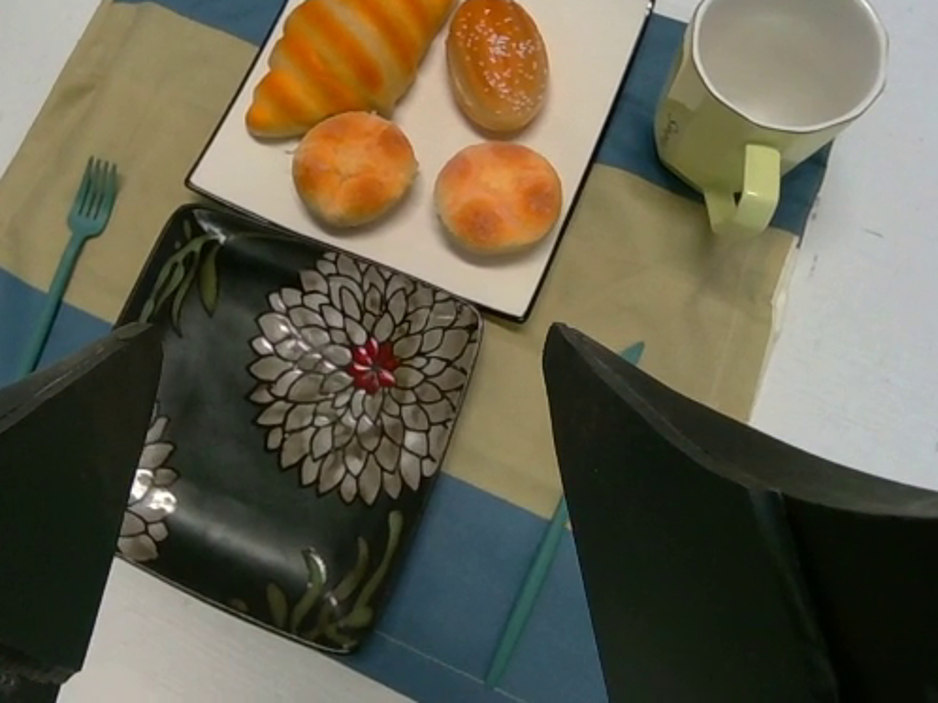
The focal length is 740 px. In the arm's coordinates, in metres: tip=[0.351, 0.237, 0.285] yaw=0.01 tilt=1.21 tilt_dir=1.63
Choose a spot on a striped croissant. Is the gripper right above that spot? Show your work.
Striped croissant: pixel (349, 51)
Where the gripper would land: (427, 444)
Offset right in the image: about -0.038 m
Offset up in the image: about 0.209 m
Image right, in the arm's axes = (cos(yaw), sin(yaw)) = (cos(0.01), sin(0.01)) = (1.000, 0.010)
Image up, in the arm's axes = (-sin(yaw), cos(yaw)) = (-0.010, 1.000)
Move = offset right * image right + offset up * image up = -0.038 * (1.000, 0.010) + 0.209 * (-0.010, 1.000) = (-0.040, 0.209) m
Target = tip + move = (0.351, 0.237) + (-0.040, 0.209) = (0.311, 0.446) m
Distance to move = sqrt((-0.040)^2 + 0.209^2) = 0.213 m
Lined up (within 0.02 m)? 0.213 >= 0.02, so no
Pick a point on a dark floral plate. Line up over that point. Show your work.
Dark floral plate: pixel (319, 368)
Where the gripper would land: (427, 444)
Offset right in the image: about -0.060 m
Offset up in the image: about 0.042 m
Image right, in the arm's axes = (cos(yaw), sin(yaw)) = (cos(0.01), sin(0.01)) = (1.000, 0.010)
Image up, in the arm's axes = (-sin(yaw), cos(yaw)) = (-0.010, 1.000)
Move = offset right * image right + offset up * image up = -0.060 * (1.000, 0.010) + 0.042 * (-0.010, 1.000) = (-0.060, 0.041) m
Target = tip + move = (0.351, 0.237) + (-0.060, 0.041) = (0.291, 0.278) m
Distance to move = sqrt((-0.060)^2 + 0.041^2) = 0.073 m
Already lined up (within 0.02 m)? 0.073 >= 0.02, so no
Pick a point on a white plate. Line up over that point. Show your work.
White plate: pixel (592, 23)
Where the gripper would land: (427, 444)
Offset right in the image: about 0.102 m
Offset up in the image: about 0.242 m
Image right, in the arm's axes = (cos(yaw), sin(yaw)) = (cos(0.01), sin(0.01)) = (1.000, 0.010)
Image up, in the arm's axes = (-sin(yaw), cos(yaw)) = (-0.010, 1.000)
Move = offset right * image right + offset up * image up = 0.102 * (1.000, 0.010) + 0.242 * (-0.010, 1.000) = (0.100, 0.243) m
Target = tip + move = (0.351, 0.237) + (0.100, 0.243) = (0.451, 0.480) m
Distance to move = sqrt(0.100^2 + 0.243^2) = 0.263 m
Already lined up (within 0.02 m)? 0.263 >= 0.02, so no
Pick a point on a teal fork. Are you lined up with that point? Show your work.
Teal fork: pixel (89, 213)
Where the gripper would land: (427, 444)
Offset right in the image: about -0.209 m
Offset up in the image: about 0.141 m
Image right, in the arm's axes = (cos(yaw), sin(yaw)) = (cos(0.01), sin(0.01)) = (1.000, 0.010)
Image up, in the arm's axes = (-sin(yaw), cos(yaw)) = (-0.010, 1.000)
Move = offset right * image right + offset up * image up = -0.209 * (1.000, 0.010) + 0.141 * (-0.010, 1.000) = (-0.210, 0.139) m
Target = tip + move = (0.351, 0.237) + (-0.210, 0.139) = (0.141, 0.376) m
Distance to move = sqrt((-0.210)^2 + 0.139^2) = 0.252 m
Lined up (within 0.02 m)? 0.252 >= 0.02, so no
